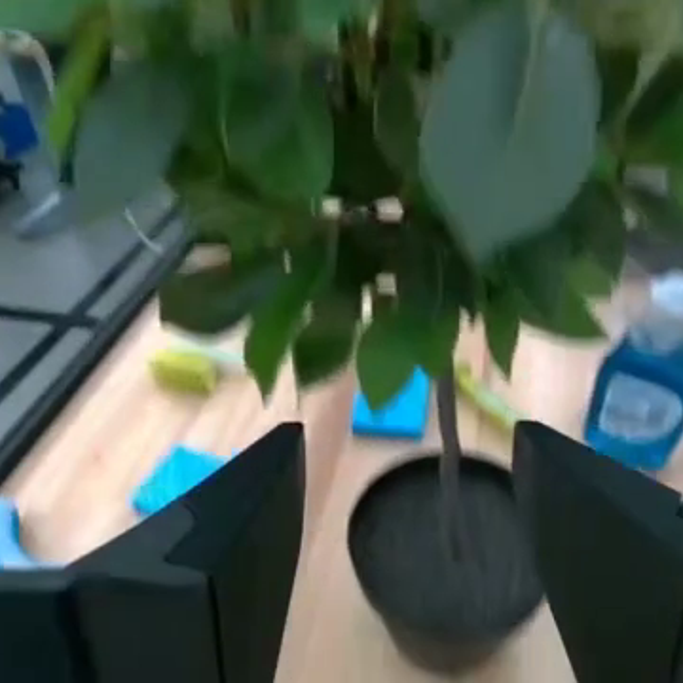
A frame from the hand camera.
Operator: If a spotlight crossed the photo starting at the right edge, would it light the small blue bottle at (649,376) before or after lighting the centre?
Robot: Before.
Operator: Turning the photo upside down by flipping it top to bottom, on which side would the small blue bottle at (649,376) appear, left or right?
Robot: Right.
